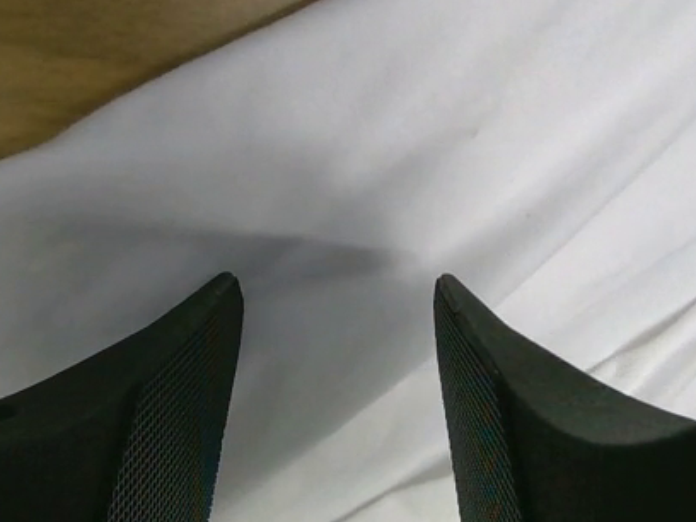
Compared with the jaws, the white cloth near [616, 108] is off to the right.
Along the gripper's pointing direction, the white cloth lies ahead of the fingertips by 0.05m.
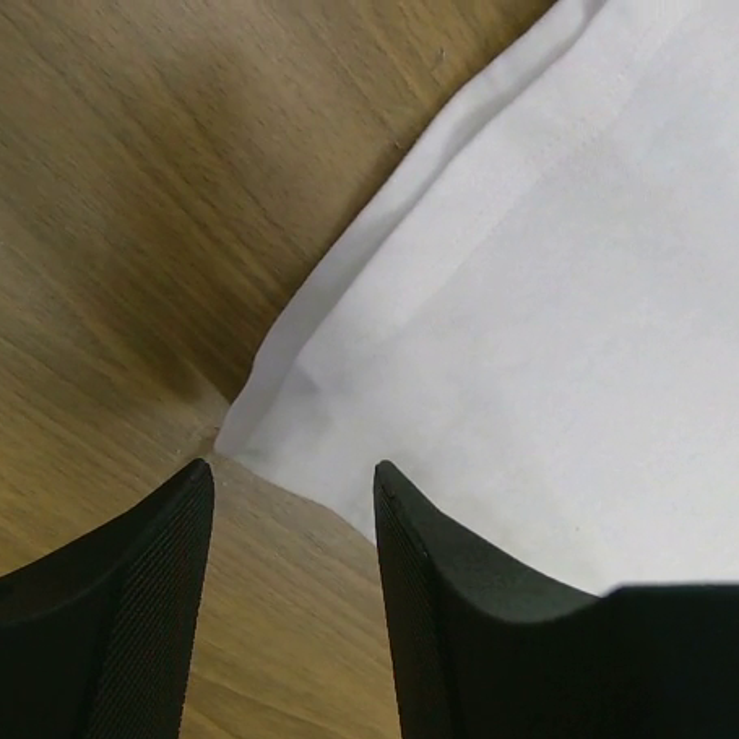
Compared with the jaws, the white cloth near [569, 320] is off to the right.
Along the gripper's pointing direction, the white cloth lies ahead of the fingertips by 0.05m.
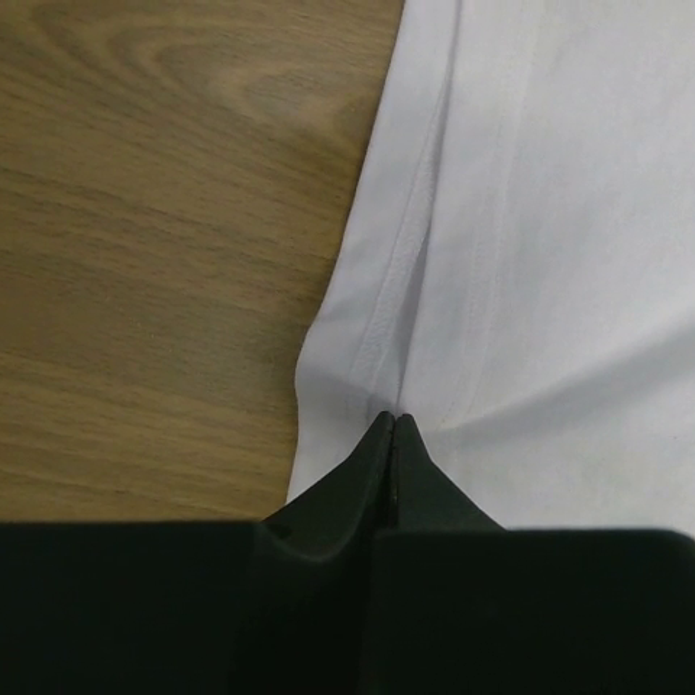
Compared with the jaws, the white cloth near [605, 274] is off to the right.
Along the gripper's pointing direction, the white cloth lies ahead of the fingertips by 0.04m.
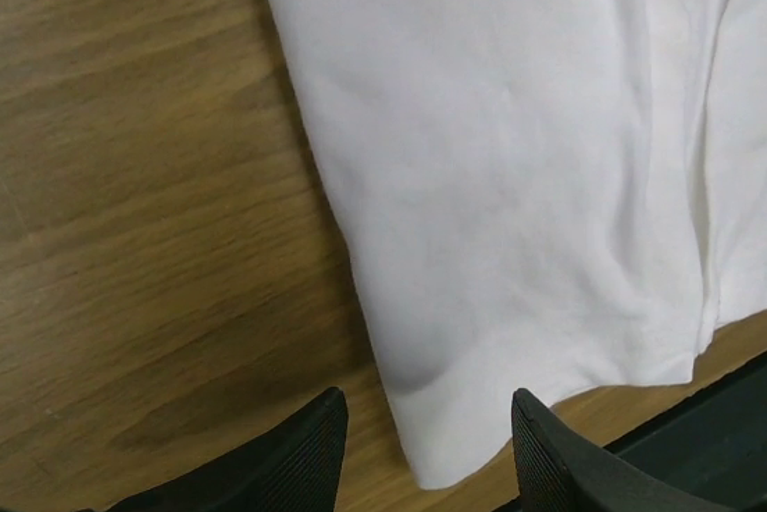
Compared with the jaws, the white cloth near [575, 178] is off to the right.
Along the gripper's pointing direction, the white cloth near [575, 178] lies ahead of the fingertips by 0.05m.
